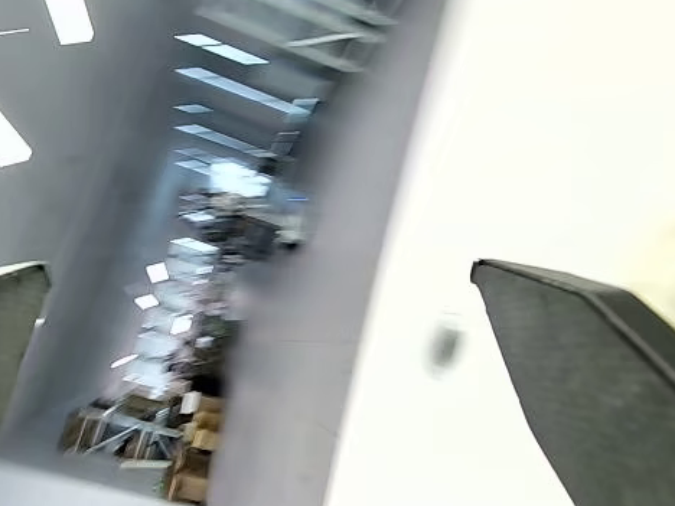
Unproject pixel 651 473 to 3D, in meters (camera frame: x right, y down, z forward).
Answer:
(0.037, 0.026, 0.055)

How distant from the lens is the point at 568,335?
0.070 meters

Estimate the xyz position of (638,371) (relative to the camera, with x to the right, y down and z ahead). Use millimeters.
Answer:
(36, 15, 57)

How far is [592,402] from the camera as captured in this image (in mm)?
65

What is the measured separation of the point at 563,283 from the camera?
2.80 inches

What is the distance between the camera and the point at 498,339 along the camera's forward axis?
9.1 centimetres

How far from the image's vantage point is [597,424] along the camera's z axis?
0.064m

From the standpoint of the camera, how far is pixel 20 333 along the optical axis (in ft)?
0.254

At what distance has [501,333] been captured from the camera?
0.090m

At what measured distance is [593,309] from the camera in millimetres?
64

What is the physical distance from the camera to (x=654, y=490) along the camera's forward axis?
0.054 m
